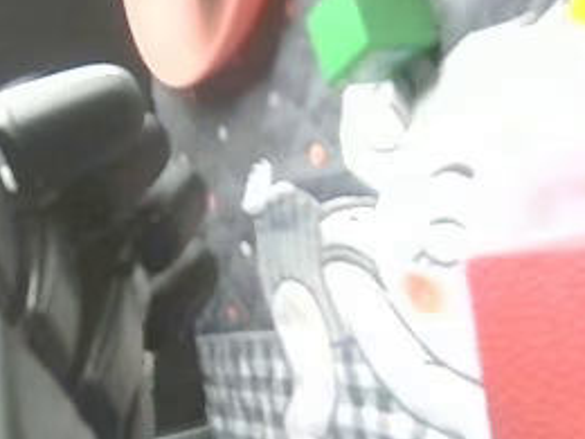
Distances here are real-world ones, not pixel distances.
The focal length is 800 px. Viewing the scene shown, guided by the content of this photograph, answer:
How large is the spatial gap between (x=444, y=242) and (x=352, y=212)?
50mm

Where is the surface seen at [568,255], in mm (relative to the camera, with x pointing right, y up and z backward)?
(49, -7, -150)

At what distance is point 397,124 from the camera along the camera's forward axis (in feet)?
0.85

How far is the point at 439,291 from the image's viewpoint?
247 mm

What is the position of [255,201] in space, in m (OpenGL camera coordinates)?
(-0.017, 0.007, -0.347)

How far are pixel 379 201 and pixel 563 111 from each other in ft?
0.27

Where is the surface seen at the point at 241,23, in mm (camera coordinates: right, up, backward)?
(-22, 81, -336)

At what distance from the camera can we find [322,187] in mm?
303

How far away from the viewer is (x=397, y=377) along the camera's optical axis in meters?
0.27

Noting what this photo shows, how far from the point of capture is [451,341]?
0.24 m

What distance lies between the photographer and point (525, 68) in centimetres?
21.3

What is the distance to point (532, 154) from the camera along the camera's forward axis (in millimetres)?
212

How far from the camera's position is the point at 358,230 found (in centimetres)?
28.4

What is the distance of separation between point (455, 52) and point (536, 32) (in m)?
0.03

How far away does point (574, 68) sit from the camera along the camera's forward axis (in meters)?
0.20
